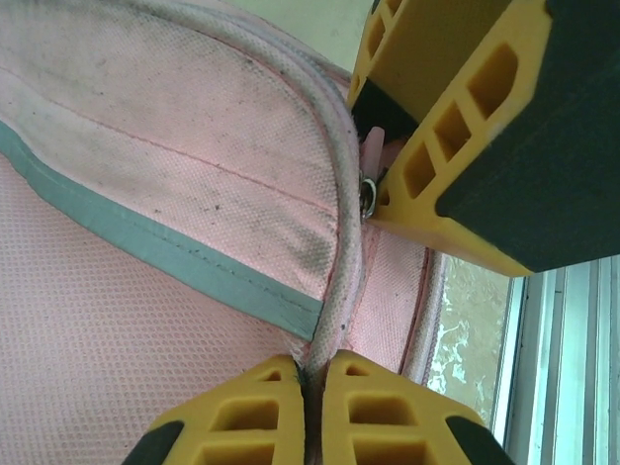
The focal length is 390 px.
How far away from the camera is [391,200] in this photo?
0.091m

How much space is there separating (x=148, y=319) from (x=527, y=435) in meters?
0.259

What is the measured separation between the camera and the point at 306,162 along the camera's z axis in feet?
0.268

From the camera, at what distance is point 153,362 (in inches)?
3.82

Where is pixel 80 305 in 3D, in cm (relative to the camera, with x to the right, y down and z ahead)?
(-6.4, 2.0, 10.6)

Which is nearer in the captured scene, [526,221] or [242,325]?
[526,221]

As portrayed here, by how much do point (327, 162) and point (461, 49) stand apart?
0.158ft

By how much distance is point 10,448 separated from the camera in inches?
4.14

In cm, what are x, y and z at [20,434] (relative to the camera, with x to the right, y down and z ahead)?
(-8.0, 5.6, 10.5)

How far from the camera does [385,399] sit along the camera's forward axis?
72mm

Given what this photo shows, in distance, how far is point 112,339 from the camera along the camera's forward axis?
101mm

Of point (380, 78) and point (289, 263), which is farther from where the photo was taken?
point (380, 78)

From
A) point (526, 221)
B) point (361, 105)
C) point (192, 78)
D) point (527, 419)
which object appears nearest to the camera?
point (526, 221)

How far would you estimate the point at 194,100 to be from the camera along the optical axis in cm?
8.9

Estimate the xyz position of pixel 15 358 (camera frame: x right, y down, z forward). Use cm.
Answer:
(-8.4, 3.6, 10.9)

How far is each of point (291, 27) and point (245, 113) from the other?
285 mm

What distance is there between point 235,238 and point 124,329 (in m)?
0.044

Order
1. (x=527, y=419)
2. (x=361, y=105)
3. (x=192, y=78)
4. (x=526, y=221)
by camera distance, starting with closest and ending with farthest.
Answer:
(x=526, y=221)
(x=192, y=78)
(x=361, y=105)
(x=527, y=419)

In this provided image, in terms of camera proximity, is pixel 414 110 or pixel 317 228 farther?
pixel 414 110

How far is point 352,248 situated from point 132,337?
0.063 m

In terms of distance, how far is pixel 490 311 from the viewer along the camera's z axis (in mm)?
274

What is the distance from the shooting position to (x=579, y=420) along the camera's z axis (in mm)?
259

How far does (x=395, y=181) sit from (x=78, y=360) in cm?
9.6
